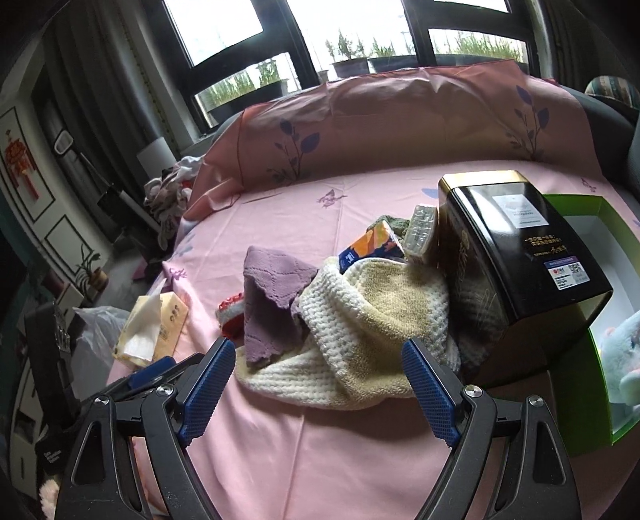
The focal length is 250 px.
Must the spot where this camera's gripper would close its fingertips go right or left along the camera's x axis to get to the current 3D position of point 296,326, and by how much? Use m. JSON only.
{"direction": "left", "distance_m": 0.023}

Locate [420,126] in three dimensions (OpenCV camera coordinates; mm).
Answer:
(225, -322, 438)

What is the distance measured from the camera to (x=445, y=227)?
199 mm

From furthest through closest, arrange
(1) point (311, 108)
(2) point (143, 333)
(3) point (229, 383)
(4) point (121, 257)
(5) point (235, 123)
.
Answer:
(4) point (121, 257) → (5) point (235, 123) → (1) point (311, 108) → (2) point (143, 333) → (3) point (229, 383)

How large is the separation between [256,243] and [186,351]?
8.62 inches

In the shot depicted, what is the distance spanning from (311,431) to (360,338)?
99 mm

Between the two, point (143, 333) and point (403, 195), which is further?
point (403, 195)

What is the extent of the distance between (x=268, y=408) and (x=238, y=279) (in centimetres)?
21.4

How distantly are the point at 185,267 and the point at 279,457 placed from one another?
15.48 inches

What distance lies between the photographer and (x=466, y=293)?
16.3cm

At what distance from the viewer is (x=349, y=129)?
0.485 meters

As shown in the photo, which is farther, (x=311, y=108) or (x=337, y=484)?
(x=311, y=108)

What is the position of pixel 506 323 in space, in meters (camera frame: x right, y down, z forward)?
(0.095, 0.025, 0.096)

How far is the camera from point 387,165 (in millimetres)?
486

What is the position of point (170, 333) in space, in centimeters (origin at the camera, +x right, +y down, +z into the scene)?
(-21.2, 8.6, 30.3)

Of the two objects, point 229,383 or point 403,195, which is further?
point 403,195

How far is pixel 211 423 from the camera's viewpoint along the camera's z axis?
214mm

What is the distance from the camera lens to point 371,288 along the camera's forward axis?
0.217m

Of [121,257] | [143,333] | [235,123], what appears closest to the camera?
[143,333]

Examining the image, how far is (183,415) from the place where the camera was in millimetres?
64

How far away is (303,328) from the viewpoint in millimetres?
247

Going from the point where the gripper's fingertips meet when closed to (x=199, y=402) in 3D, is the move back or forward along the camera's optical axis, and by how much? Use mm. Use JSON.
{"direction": "back", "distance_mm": 55}

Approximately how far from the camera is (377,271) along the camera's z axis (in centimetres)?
22.4

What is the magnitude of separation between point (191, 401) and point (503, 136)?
659 mm

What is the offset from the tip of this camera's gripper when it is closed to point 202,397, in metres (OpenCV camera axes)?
(-0.044, 0.010, -0.052)

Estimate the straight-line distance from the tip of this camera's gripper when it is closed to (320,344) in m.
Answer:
0.081

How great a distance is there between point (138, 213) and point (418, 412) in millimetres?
1460
